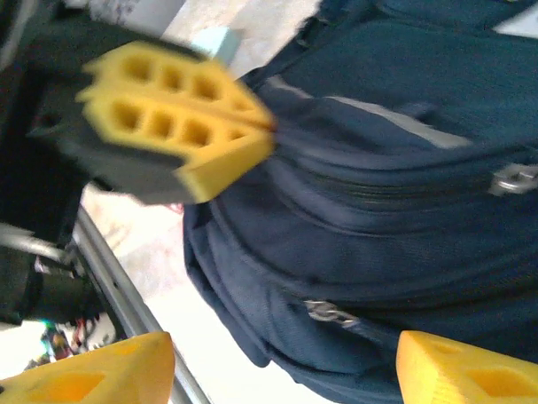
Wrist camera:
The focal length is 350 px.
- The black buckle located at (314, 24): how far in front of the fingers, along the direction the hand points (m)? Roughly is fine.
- 0.31 meters
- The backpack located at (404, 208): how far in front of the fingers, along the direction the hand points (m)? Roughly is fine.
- 0.04 meters
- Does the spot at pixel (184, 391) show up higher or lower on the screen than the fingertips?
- lower
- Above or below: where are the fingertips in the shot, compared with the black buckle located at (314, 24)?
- below
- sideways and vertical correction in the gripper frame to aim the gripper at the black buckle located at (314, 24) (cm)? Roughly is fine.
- right 3 centimeters, up 9 centimeters
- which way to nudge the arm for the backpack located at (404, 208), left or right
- right
